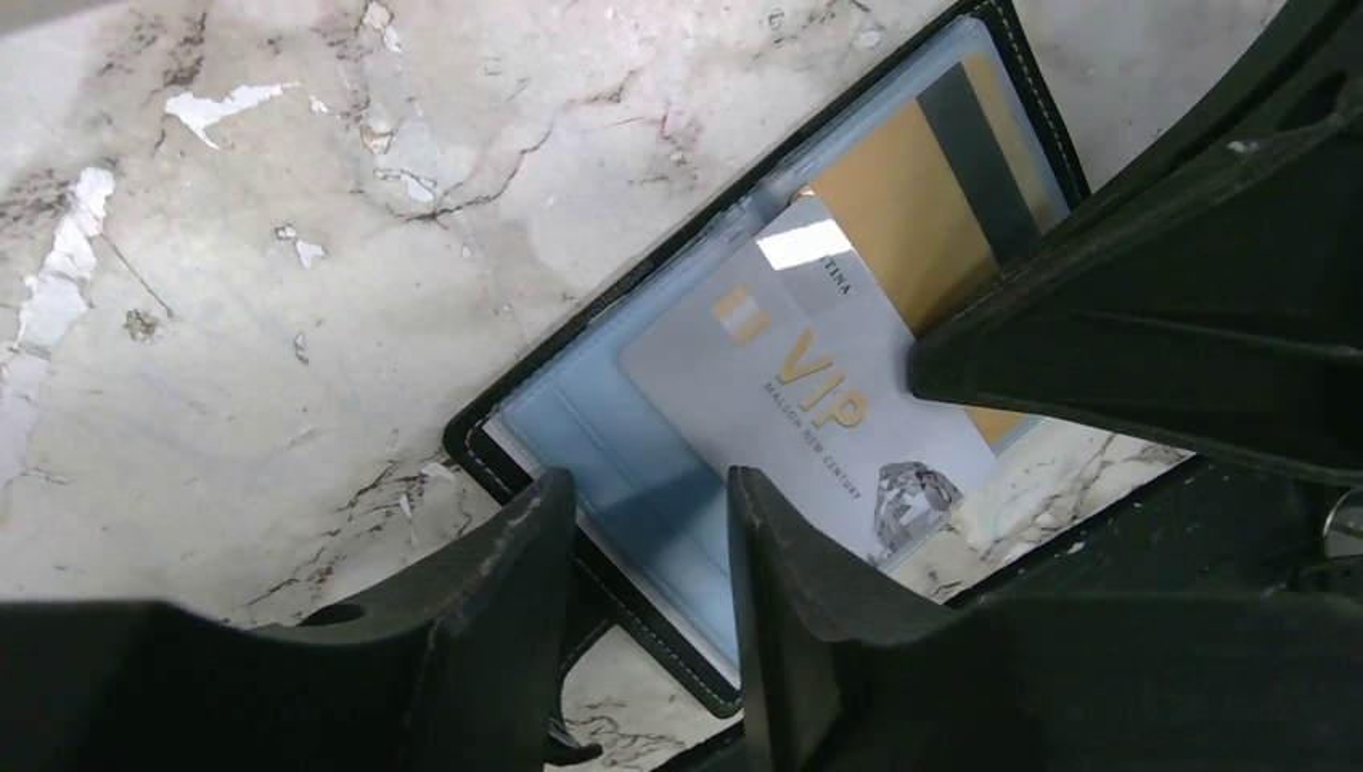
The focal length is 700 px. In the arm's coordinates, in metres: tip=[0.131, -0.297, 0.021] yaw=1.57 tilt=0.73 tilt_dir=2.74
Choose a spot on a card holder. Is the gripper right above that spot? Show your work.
Card holder: pixel (564, 410)
Spot straight below the gripper: (640, 467)
Offset right in the image ≈ -0.017 m
Offset up in the image ≈ 0.014 m
Image right, in the arm's axes = (cos(yaw), sin(yaw)) = (cos(1.57), sin(1.57)) = (0.001, 1.000)
Image up, in the arm's axes = (-sin(yaw), cos(yaw)) = (-1.000, 0.001)
Move = offset right · image right + offset up · image up = -0.017 · (0.001, 1.000) + 0.014 · (-1.000, 0.001) = (-0.014, -0.017) m
Target = tip + move = (0.131, -0.297) + (-0.014, -0.017) = (0.117, -0.314) m
Length of the move = √((-0.014)² + (-0.017)²) = 0.022 m
Lined up (within 0.02 m)? 0.022 ≥ 0.02, so no
